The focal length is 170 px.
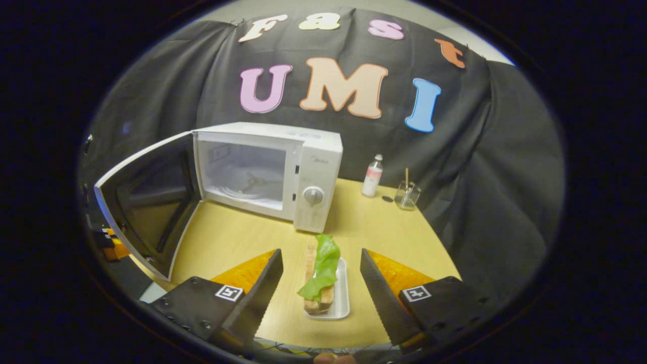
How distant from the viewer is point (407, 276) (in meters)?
0.087

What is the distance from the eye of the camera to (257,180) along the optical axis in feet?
1.724

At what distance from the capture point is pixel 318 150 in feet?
1.004

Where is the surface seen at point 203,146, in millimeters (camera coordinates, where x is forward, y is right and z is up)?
(368, -354, 133)

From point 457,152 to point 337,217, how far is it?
0.746m

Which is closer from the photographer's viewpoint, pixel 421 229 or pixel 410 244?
pixel 410 244

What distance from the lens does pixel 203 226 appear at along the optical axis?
343 mm

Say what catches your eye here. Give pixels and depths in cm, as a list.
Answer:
- small bottle [372,177]: 62.9 cm
- small white tray [341,293]: 23.4 cm
- white microwave oven [318,167]: 32.1 cm
- green lettuce leaf [321,270]: 18.0 cm
- stick [406,178]: 64.0 cm

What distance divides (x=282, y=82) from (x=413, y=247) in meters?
0.914

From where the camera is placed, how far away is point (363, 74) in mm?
536

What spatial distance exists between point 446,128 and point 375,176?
0.487m

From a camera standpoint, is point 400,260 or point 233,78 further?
point 233,78

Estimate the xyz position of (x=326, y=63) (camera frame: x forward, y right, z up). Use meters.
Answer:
(0.529, 0.014, 0.624)

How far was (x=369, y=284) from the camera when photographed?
0.350 ft

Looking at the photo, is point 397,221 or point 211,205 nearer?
point 211,205

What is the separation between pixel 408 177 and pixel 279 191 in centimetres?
63.4

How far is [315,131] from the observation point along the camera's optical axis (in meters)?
0.521

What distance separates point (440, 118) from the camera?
0.563 meters
